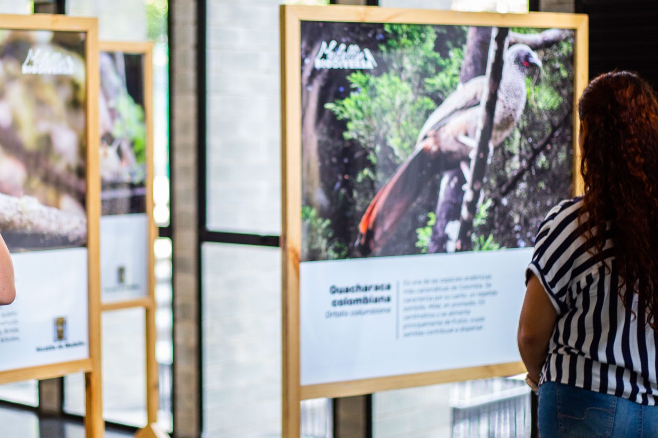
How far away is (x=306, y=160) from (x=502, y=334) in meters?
0.95

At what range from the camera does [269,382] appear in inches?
206

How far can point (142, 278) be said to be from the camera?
4.92 metres

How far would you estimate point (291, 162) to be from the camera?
2978mm

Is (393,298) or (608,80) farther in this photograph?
(393,298)

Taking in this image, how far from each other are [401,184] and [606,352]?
128 centimetres

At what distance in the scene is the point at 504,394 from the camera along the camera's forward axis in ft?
14.7

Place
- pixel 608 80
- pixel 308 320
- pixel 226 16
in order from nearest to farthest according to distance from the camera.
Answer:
1. pixel 608 80
2. pixel 308 320
3. pixel 226 16

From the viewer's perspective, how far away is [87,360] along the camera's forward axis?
348 cm

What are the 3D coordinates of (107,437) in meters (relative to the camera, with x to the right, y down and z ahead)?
(-1.15, 1.14, 5.45)

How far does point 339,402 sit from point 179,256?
1.14 meters

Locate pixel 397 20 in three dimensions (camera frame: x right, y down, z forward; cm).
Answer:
(21, -61, 326)

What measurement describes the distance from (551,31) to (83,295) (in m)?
1.79

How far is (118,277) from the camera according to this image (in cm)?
485

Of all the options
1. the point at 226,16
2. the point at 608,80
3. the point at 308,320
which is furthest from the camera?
the point at 226,16

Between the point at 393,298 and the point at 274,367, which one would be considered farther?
the point at 274,367

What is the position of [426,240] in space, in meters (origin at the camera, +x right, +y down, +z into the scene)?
(0.31, 0.07, 3.36)

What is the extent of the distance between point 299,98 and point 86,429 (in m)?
1.31

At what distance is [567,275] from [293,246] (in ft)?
3.28

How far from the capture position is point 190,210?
5230mm

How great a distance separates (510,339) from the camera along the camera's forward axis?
356cm

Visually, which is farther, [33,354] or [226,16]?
[226,16]

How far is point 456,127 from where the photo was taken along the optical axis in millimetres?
3429
